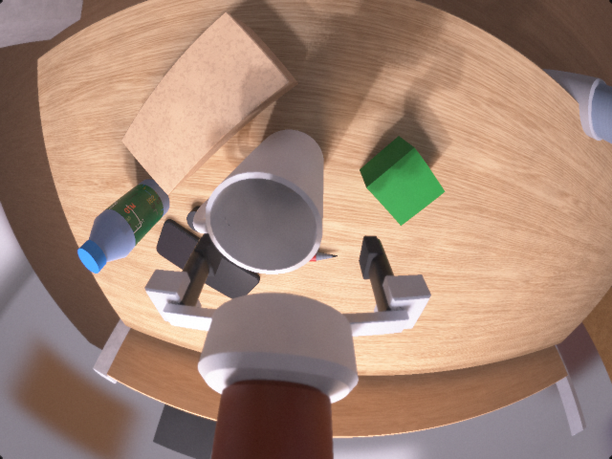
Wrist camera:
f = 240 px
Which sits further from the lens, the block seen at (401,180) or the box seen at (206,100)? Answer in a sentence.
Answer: It would be the block.
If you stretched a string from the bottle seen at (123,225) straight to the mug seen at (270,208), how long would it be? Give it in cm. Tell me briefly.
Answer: Straight line: 14.5 cm.
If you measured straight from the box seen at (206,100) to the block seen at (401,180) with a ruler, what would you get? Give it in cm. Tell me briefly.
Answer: Around 15.8 cm, point to point.
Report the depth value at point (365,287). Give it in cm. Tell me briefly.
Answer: 30.7 cm.
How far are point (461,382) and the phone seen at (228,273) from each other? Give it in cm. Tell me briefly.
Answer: 71.1 cm or so.
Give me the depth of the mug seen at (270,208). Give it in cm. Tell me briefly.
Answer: Roughly 20.1 cm.
